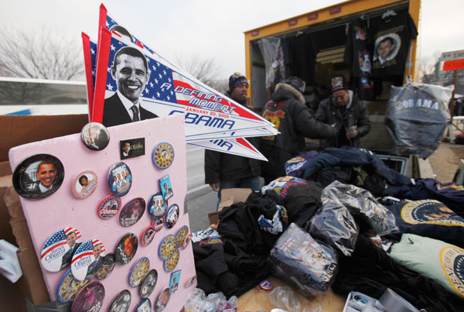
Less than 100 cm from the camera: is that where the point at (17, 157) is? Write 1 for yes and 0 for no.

1

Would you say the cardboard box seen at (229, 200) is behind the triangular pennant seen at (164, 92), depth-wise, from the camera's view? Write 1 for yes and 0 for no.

1

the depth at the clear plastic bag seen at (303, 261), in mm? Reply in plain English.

The clear plastic bag seen at (303, 261) appears at a camera distance of 1023 mm.

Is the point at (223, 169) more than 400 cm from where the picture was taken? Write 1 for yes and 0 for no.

0

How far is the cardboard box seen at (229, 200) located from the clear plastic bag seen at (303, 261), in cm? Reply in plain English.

A straight line from the cardboard box seen at (229, 200) to the clear plastic bag seen at (303, 261) would be 74.3 cm long.

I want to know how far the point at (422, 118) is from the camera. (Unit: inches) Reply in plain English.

The z-distance from the camera to the point at (422, 118) is 90.7 in.

